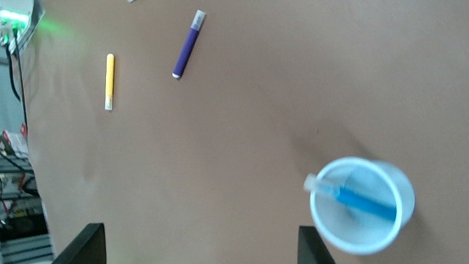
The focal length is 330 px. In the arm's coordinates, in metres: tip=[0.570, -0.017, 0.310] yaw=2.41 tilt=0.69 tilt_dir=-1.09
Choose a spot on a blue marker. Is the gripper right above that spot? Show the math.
Blue marker: at (364, 200)
Going straight down, the gripper lands at: (366, 181)
Offset right in the picture ~ 0.010 m
Offset up in the picture ~ -0.016 m
Picture right, in the arm's axes = (cos(yaw), sin(yaw)) = (cos(2.41), sin(2.41)) = (-0.744, 0.668)
Picture up, in the arm's axes = (-sin(yaw), cos(yaw)) = (-0.668, -0.744)
Move = offset right * picture right + offset up * picture up = 0.010 * (-0.744, 0.668) + (-0.016) * (-0.668, -0.744) = (0.003, 0.019) m
New position = tip + move = (0.570, -0.017) + (0.003, 0.019) = (0.573, 0.002) m
Length of the move = sqrt(0.003**2 + 0.019**2) = 0.019 m
Lined up (within 0.02 m)? 0.019 < 0.02, so yes
